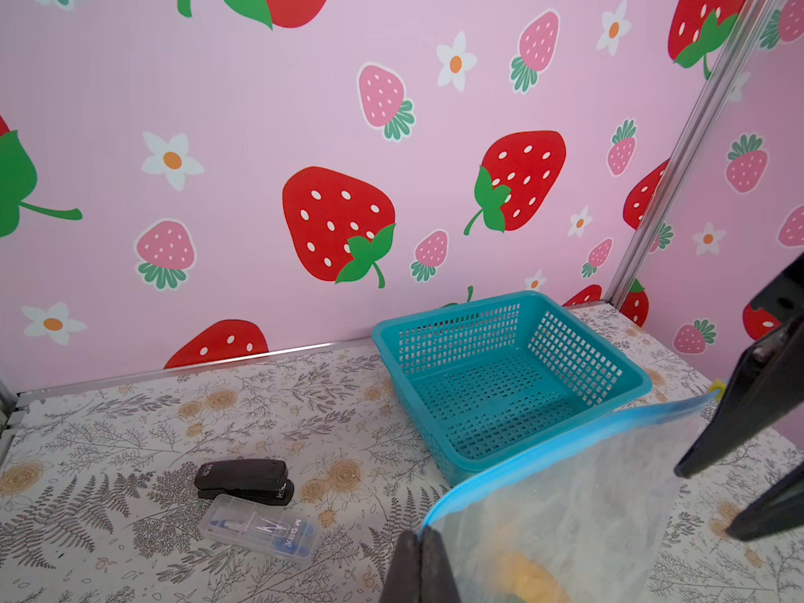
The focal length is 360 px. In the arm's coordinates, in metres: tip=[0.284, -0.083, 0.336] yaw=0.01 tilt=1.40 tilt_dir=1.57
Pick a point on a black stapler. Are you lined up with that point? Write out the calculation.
Black stapler: pixel (246, 481)
Going straight down, the gripper lands: below the image
Offset right in the image ≈ -0.170 m
Offset up in the image ≈ 0.201 m
Image right, in the arm's axes = (cos(yaw), sin(yaw)) = (cos(0.01), sin(0.01)) = (1.000, 0.010)
Image up, in the arm's axes = (-sin(yaw), cos(yaw)) = (-0.010, 1.000)
Move = offset right × image right + offset up × image up = -0.170 × (1.000, 0.010) + 0.201 × (-0.010, 1.000) = (-0.172, 0.199) m
Target = tip + move = (0.284, -0.083) + (-0.172, 0.199) = (0.112, 0.116) m
Length of the move = √((-0.172)² + 0.199²) = 0.263 m
Lined up (within 0.02 m)? 0.263 ≥ 0.02, so no
